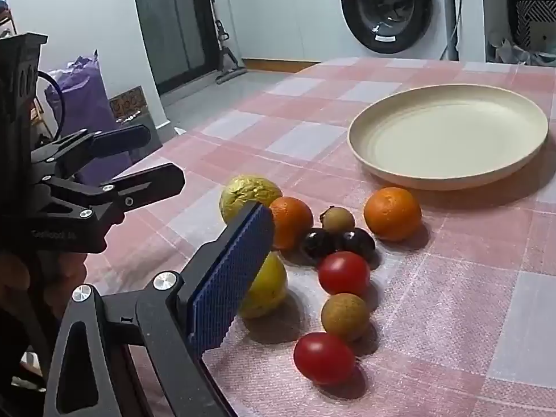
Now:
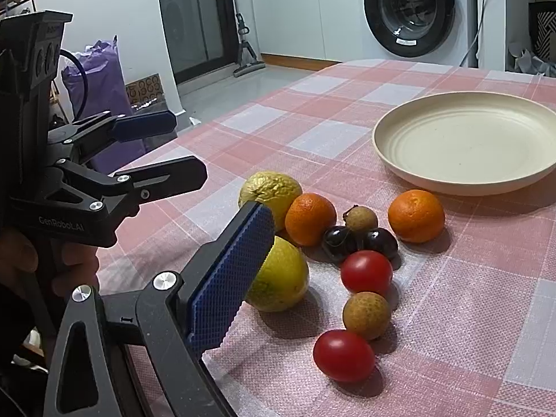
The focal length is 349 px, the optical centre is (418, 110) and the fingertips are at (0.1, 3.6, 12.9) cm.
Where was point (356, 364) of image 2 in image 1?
[336, 367]
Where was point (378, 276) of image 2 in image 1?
[355, 277]
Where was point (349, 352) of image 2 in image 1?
[329, 355]
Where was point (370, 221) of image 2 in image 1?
[346, 221]
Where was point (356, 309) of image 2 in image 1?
[333, 311]
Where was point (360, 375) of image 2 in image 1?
[341, 377]
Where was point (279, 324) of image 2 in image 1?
[260, 329]
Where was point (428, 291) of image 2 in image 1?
[407, 289]
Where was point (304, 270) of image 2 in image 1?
[282, 274]
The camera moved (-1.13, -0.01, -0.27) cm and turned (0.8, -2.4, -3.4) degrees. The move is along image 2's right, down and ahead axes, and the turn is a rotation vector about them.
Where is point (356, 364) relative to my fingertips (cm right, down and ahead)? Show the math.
Match in image 1: (336, 367)
Lens distortion: too large to triangulate
Depth by eye ≈ 12.8 cm
Right of the camera ≈ -2.9 cm
Down from the camera ≈ 11.7 cm
Offset = (right, down, depth) - fingertips = (-2.9, 11.7, 12.8) - (0.1, 3.6, 12.9) = (-3.0, 8.1, -0.1) cm
If I closed now, would that point be between the fingertips? no
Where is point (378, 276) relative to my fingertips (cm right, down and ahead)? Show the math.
Match in image 1: (355, 277)
Lens distortion: too large to triangulate
Depth by eye ≈ 18.1 cm
Right of the camera ≈ -2.3 cm
Down from the camera ≈ 9.4 cm
Offset = (right, down, depth) - fingertips = (-2.3, 9.4, 18.1) - (0.1, 3.6, 12.9) = (-2.4, 5.8, 5.2) cm
If I closed now, would that point be between the fingertips? no
